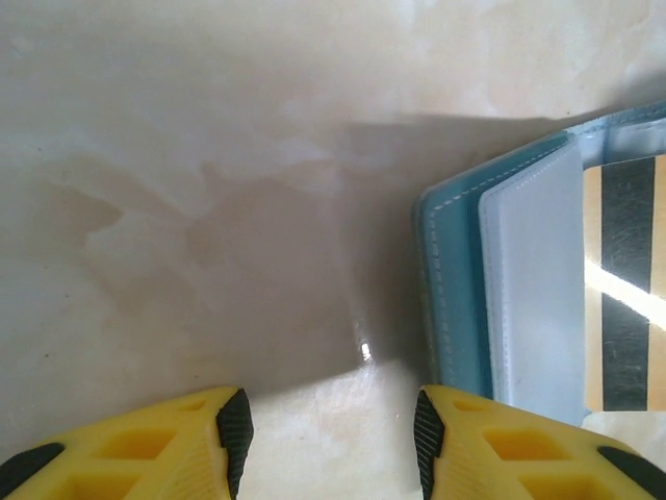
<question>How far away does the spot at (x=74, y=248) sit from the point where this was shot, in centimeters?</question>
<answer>7.2</answer>
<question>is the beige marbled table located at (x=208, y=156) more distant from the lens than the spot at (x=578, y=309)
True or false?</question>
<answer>false</answer>
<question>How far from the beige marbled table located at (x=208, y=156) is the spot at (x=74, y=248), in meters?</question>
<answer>0.029</answer>
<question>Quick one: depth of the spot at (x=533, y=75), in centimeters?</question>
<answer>10.2</answer>
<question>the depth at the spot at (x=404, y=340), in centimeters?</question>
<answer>10.6</answer>
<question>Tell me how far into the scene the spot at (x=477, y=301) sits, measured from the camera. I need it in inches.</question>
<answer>3.4</answer>
